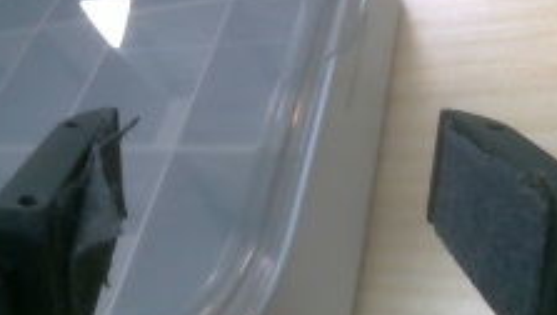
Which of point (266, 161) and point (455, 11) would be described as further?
point (455, 11)

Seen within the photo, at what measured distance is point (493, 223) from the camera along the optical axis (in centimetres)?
8.6

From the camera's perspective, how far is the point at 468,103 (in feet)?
0.77

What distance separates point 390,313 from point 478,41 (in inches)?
5.02

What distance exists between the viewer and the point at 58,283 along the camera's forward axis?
0.07 m

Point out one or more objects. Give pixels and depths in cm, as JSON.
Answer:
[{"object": "box", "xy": [111, 81], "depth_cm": 23.0}]

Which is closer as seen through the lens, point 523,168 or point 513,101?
point 523,168

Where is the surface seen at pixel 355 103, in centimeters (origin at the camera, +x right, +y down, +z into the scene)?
(2.8, -2.0, 20.5)

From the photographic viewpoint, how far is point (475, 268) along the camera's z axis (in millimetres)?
92

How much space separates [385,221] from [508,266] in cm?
13.9

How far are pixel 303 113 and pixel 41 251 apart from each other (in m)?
0.10

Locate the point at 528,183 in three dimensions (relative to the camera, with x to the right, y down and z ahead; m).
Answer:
(0.033, 0.003, 0.077)

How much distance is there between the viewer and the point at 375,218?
0.22 m

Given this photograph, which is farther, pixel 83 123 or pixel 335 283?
pixel 335 283

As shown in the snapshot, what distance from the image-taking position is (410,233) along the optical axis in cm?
21.5

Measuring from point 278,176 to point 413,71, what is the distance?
0.13 metres

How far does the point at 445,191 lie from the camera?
99 millimetres

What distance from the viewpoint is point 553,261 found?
0.07m
